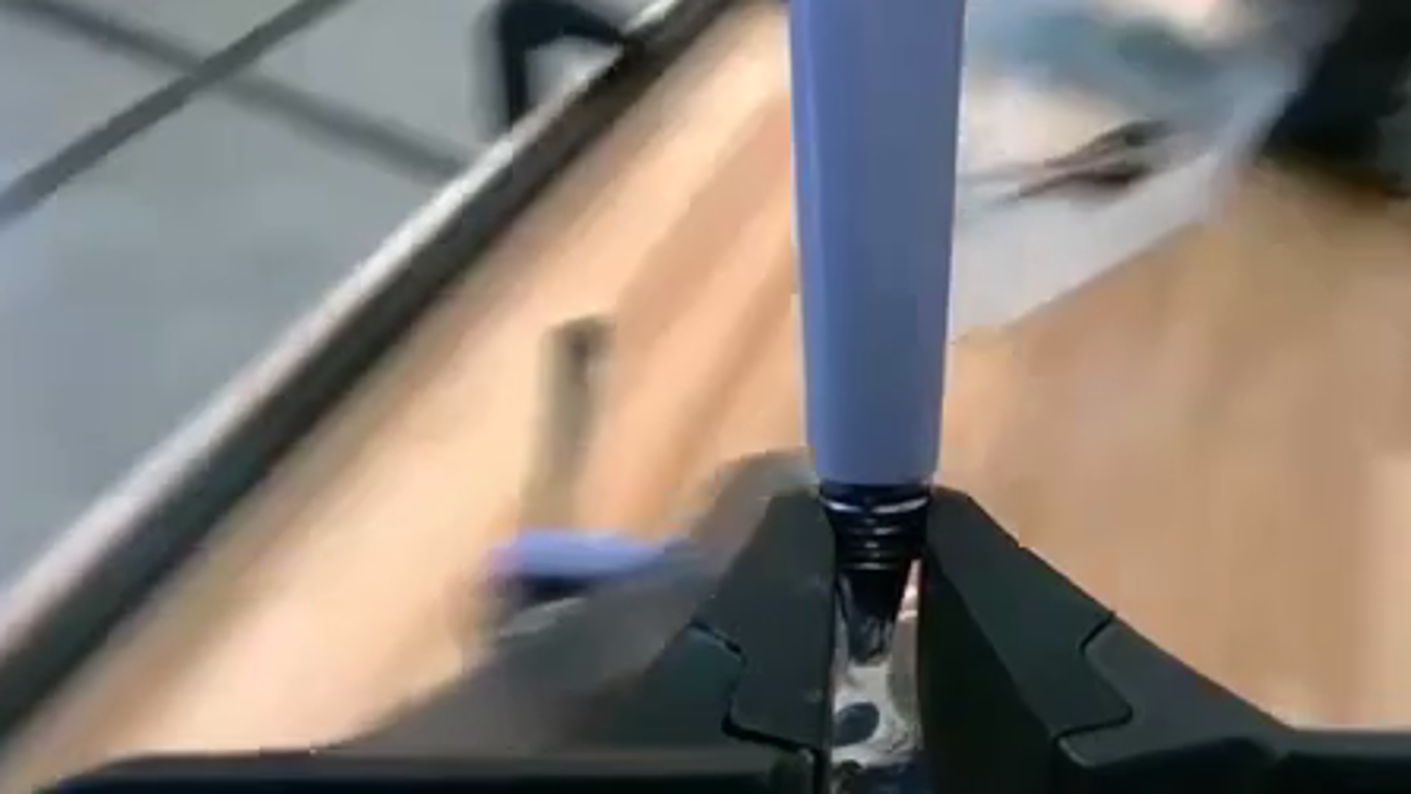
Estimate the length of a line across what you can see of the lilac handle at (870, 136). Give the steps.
Physical size ≈ 1.4 cm
Endpoints: (795, 136), (957, 136)
Apparent size = 957 − 795 = 162 px
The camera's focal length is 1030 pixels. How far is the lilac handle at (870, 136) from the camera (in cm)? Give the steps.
Distance from the camera = focal length × physical size ÷ apparent size = 1030 × 1.4 ÷ 162 = 8.9 cm
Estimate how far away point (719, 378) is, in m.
0.44
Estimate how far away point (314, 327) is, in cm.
42.8
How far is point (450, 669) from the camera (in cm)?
34.9
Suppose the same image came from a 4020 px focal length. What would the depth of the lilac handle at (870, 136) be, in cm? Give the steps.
Distance from the camera = focal length × physical size ÷ apparent size = 4020 × 1.4 ÷ 162 = 34.7 cm
